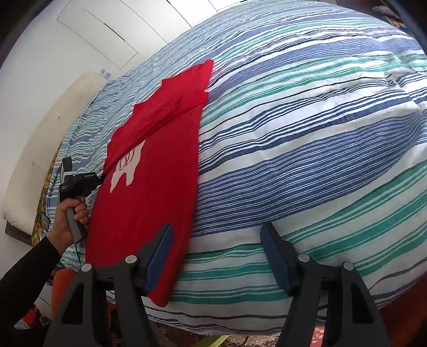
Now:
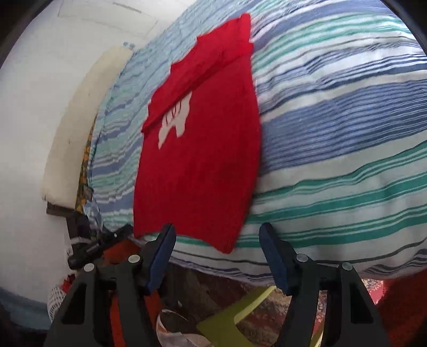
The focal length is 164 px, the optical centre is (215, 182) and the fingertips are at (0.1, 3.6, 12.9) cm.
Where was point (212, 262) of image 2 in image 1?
[152, 311]
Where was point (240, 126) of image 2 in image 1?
[180, 184]
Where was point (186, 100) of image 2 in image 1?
[139, 148]
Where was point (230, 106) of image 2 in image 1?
[175, 161]
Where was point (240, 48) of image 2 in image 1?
[196, 98]
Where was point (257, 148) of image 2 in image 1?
[194, 210]
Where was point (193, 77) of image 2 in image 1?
[149, 123]
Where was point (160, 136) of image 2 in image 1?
[113, 181]
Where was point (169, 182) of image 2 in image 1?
[116, 231]
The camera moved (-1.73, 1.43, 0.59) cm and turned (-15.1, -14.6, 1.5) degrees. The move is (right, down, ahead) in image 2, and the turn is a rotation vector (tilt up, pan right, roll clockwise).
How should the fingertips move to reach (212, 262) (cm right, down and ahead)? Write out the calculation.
Same point in image 1: (152, 311)
Lens distortion: too large to triangulate
Depth by eye ~ 14.7 cm
Right of the camera ~ -0.3 cm
Down from the camera ~ 7.8 cm
From the fingertips = (right, down, depth) - fingertips = (-0.3, 7.8, 14.7) - (0.1, 3.6, 12.9) = (-0.4, 4.2, 1.8) cm
Is that point where the fingertips would close? no
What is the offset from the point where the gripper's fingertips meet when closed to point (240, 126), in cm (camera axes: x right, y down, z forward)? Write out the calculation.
Same point in image 1: (180, 184)
Lens distortion: too large to triangulate
Depth by eye ~ 14.5 cm
Right of the camera ~ 2.3 cm
Down from the camera ~ -5.2 cm
From the fingertips = (right, down, depth) - fingertips = (2.3, -5.2, 14.5) - (0.1, 3.6, 12.9) = (2.2, -8.8, 1.6) cm
Is that point where the fingertips would close? no
